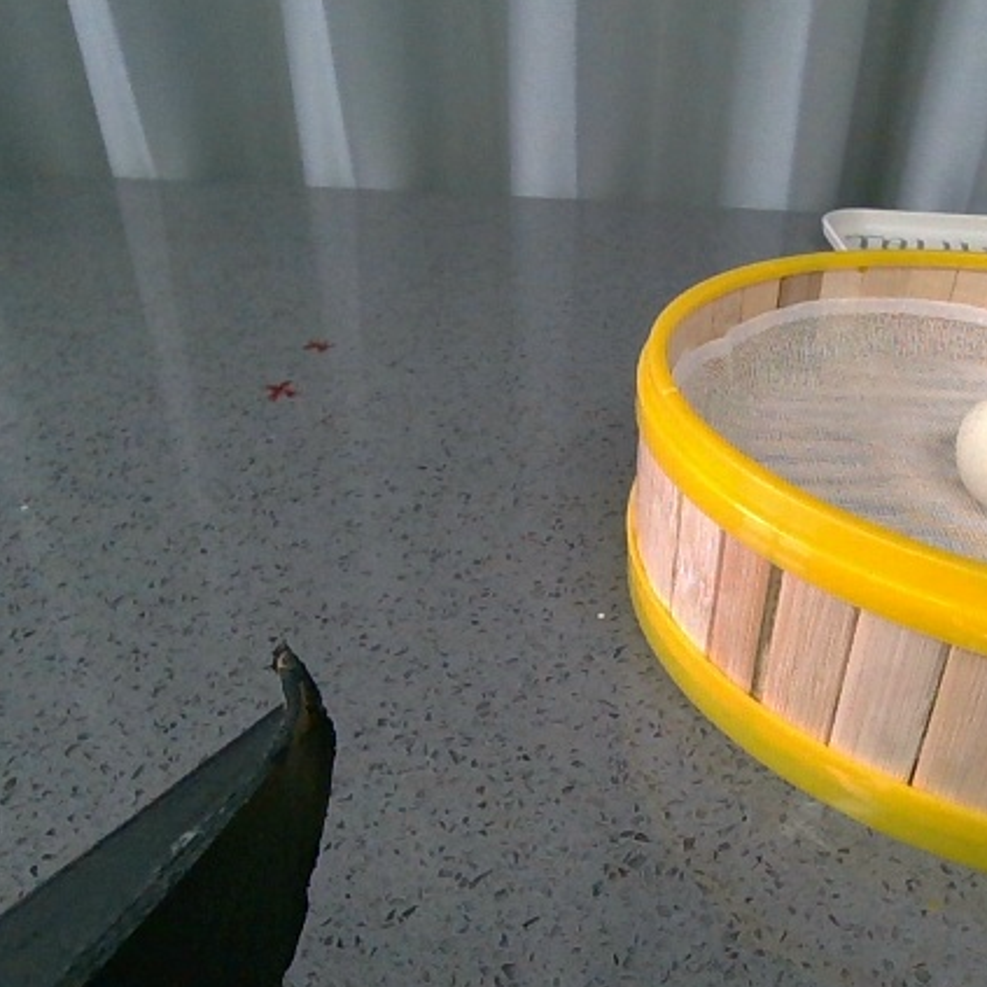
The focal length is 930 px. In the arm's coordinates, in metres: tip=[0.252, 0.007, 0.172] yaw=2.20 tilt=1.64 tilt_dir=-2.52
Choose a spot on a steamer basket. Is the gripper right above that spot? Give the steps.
Steamer basket: at (918, 682)
Spot straight below the gripper: below the picture
Offset right in the picture ≈ 0.047 m
Offset up in the picture ≈ 0.063 m
Picture right, in the arm's axes = (cos(yaw), sin(yaw)) = (cos(2.20), sin(2.20)) = (-0.589, 0.808)
Picture up, in the arm's axes = (-sin(yaw), cos(yaw)) = (-0.808, -0.589)
Move = offset right × picture right + offset up × picture up = 0.047 × (-0.589, 0.808) + 0.063 × (-0.808, -0.589) = (-0.079, 0.001) m
Goal = tip + move = (0.252, 0.007) + (-0.079, 0.001) = (0.173, 0.008) m
Length of the move = √((-0.079)² + 0.001²) = 0.079 m
Lined up (within 0.02 m)? 0.079 ≥ 0.02, so no
